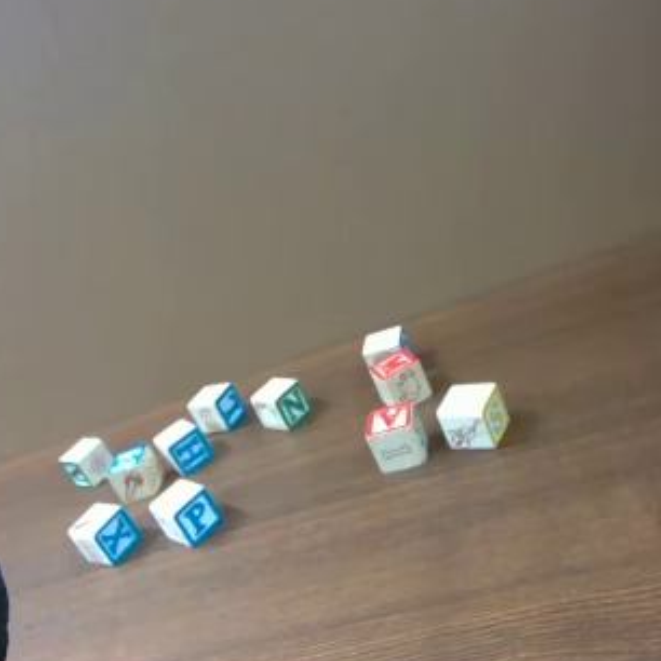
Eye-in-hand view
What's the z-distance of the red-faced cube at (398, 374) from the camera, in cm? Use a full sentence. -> The red-faced cube at (398, 374) has a depth from the camera of 49.0 cm.
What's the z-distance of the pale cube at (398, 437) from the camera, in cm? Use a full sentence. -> The pale cube at (398, 437) has a depth from the camera of 42.9 cm.
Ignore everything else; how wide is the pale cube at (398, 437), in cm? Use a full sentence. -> The real width of the pale cube at (398, 437) is roughly 3.5 cm.
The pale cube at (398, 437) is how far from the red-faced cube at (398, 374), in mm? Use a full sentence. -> distance from the red-faced cube at (398, 374) to the pale cube at (398, 437) is roughly 71 mm
